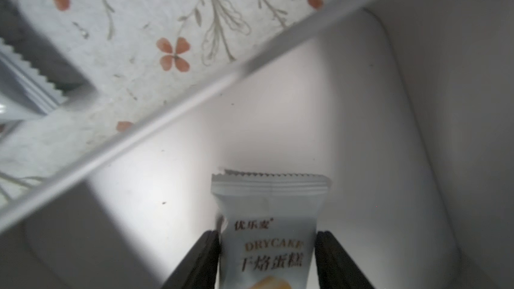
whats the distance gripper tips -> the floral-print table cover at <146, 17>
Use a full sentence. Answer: The distance from the fingertips to the floral-print table cover at <146, 17> is 4.1 inches.
